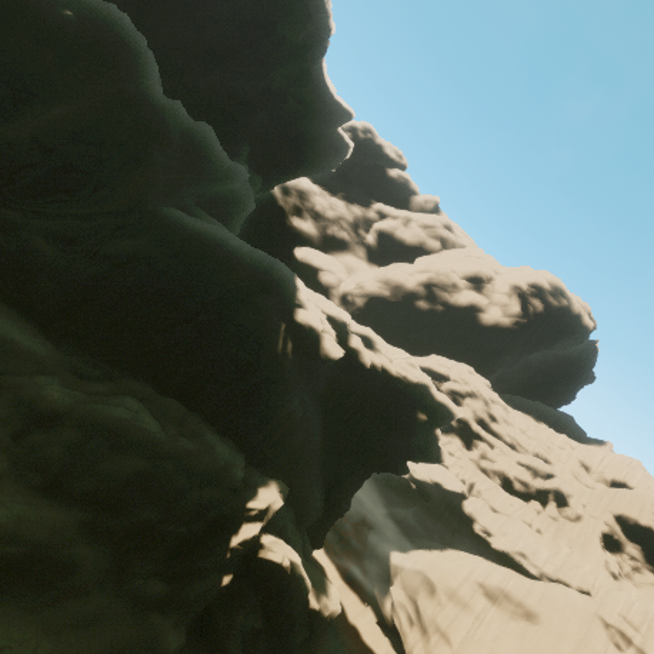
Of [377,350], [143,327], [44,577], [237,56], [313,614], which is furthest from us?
[237,56]

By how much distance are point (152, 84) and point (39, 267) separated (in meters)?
10.6

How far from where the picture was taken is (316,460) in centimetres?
2915

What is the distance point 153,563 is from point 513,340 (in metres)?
72.5

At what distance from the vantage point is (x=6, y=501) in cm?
1351

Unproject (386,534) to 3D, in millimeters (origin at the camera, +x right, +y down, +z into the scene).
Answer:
(5740, 20039, 46405)

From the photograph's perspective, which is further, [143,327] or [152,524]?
[143,327]

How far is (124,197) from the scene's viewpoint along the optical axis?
23358mm

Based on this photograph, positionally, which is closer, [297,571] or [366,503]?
[297,571]

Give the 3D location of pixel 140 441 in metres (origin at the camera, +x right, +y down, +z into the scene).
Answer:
(-7.50, 4.56, 18.64)

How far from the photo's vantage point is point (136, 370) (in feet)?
75.5

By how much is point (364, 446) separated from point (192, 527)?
17.1m

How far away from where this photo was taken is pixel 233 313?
25.3m

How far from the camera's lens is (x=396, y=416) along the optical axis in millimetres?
33227

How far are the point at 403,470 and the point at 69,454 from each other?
937 inches

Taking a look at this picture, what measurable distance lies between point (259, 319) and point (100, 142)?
457 inches

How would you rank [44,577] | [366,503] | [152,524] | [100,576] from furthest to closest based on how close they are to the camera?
[366,503]
[152,524]
[100,576]
[44,577]

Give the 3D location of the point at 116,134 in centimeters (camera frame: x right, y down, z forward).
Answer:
(-1008, -922, 2098)

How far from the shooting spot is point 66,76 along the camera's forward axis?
64.6 ft

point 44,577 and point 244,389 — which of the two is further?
point 244,389

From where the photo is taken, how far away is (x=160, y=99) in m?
22.4

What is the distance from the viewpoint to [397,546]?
43219mm

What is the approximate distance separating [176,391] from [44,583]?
11.7 meters
